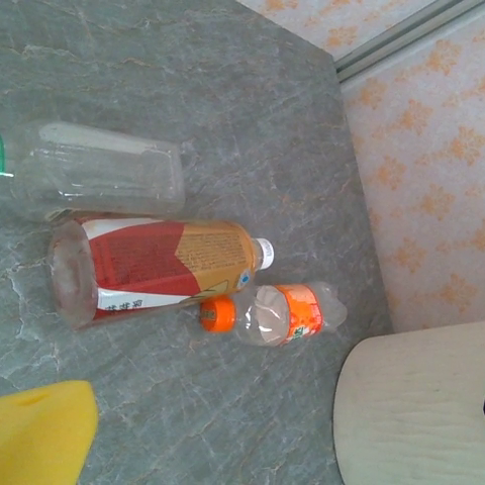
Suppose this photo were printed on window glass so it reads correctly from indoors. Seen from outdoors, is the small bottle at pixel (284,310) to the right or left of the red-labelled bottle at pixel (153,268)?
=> left
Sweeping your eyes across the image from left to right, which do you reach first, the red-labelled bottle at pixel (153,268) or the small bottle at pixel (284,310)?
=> the red-labelled bottle
